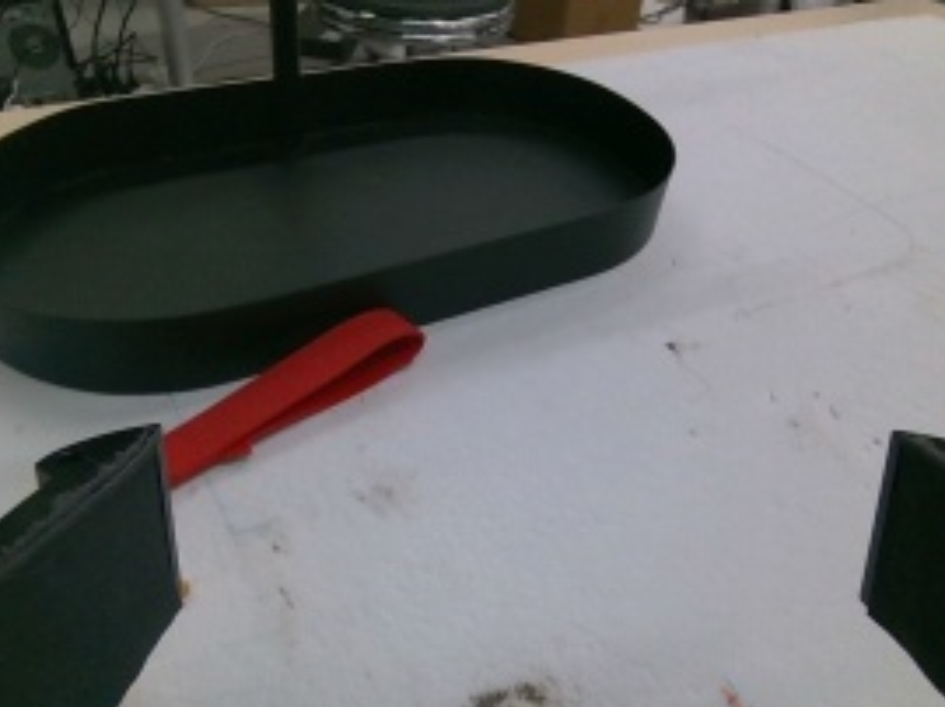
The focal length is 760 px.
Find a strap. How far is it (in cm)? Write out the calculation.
Location: (369, 344)
Endpoints: (274, 368), (301, 417)
Span in pixels = sqrt((301 - 274)**2 + (417 - 368)**2) = 56 px
True span ~ 1.8 cm
Depth = focal length * true span / span in pixels = 760 * 1.8 / 56 = 24.4 cm
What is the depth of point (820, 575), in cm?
21.3
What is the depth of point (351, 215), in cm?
32.8
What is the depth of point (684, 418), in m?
0.25
